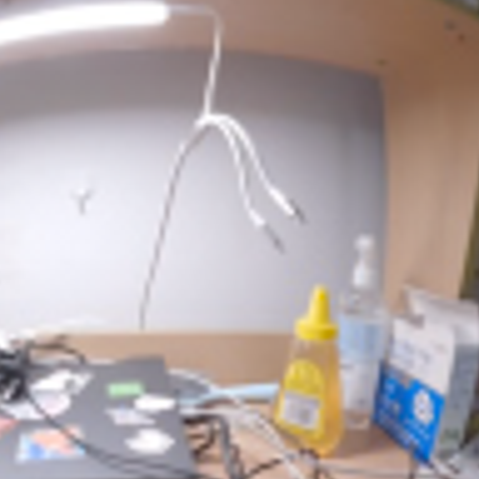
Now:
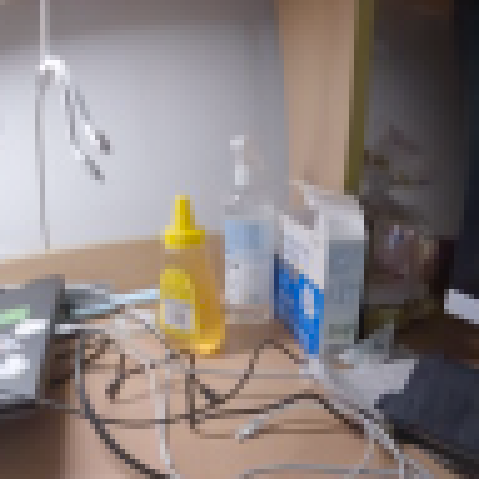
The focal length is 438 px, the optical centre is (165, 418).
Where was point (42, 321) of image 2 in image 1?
[166, 398]
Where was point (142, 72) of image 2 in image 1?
[242, 160]
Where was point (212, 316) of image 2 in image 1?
[336, 415]
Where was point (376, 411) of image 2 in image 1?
out of view
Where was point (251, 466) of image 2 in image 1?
out of view
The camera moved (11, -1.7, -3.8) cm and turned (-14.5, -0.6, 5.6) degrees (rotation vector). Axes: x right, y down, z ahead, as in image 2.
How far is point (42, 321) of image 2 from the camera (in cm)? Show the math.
In image 1: (166, 398)
Lens distortion: too large to triangulate
Depth by eye ≈ 38.3 cm
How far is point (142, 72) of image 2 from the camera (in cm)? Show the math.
In image 1: (242, 160)
Lens distortion: too large to triangulate
Depth by eye ≈ 48.9 cm
